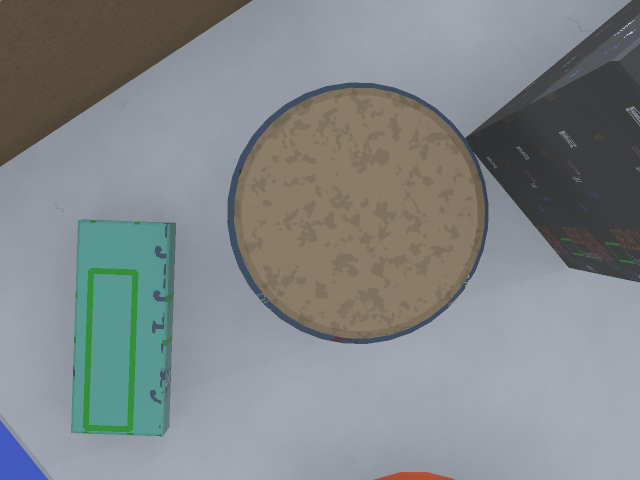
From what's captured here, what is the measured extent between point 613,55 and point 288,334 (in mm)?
291

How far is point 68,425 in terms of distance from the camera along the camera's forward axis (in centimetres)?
56.7

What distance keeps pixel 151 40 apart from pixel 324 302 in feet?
0.44

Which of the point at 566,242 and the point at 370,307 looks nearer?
the point at 370,307

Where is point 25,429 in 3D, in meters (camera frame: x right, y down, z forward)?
(-0.100, 0.064, 0.567)

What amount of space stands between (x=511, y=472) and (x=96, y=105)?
18.8cm

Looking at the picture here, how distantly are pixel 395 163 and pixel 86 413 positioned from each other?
176mm

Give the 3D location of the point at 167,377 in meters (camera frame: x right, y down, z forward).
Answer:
(-0.050, 0.046, 0.553)

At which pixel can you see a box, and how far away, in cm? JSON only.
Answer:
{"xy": [123, 327], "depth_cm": 54.2}

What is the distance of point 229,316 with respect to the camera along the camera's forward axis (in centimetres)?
56.7

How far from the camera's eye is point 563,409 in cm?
56.7

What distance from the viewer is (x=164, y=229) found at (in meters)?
0.54

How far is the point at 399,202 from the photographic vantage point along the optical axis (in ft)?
1.36

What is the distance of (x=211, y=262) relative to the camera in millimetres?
566

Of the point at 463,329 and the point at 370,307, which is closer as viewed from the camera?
the point at 370,307

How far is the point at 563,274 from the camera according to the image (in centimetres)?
56.6

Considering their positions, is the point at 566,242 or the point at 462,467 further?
the point at 462,467

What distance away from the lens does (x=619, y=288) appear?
1.859ft
